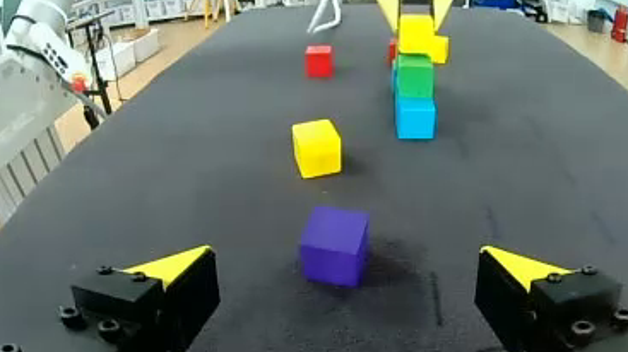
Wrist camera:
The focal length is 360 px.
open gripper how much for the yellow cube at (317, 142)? 32 mm
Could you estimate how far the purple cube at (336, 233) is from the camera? 175 mm
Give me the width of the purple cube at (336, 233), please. 32 mm
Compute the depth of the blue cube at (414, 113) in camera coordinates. 299 mm
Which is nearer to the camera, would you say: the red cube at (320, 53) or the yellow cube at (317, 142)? The yellow cube
